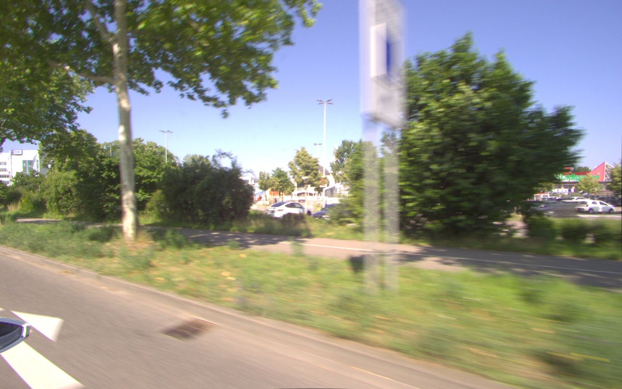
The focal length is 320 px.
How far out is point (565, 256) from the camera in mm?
8262

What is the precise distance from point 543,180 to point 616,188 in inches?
1465

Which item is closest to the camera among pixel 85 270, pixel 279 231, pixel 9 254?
pixel 85 270

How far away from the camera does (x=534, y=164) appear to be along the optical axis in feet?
31.1

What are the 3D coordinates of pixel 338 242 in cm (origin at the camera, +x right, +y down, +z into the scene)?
(95, 141, 1117)

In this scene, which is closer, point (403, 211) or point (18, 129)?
point (403, 211)

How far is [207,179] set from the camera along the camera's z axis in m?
18.6

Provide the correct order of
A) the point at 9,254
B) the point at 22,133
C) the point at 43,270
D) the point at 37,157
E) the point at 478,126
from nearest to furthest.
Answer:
1. the point at 43,270
2. the point at 9,254
3. the point at 478,126
4. the point at 22,133
5. the point at 37,157

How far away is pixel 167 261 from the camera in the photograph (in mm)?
7510

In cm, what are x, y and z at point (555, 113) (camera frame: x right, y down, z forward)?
(803, -273, 1046)

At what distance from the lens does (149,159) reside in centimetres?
2441

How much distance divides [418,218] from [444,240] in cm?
126

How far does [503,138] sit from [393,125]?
6791mm

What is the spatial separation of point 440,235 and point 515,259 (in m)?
2.80

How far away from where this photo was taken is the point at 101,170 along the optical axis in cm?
2270

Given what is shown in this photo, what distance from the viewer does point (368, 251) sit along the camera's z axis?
9.21 metres

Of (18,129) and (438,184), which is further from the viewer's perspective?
(18,129)

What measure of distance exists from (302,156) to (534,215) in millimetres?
15740

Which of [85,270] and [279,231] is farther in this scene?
[279,231]

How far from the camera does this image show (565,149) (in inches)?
369

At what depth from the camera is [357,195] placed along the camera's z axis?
12.7 metres

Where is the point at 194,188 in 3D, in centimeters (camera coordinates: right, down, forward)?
(-706, -71, 1913)

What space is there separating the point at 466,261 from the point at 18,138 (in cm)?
2229
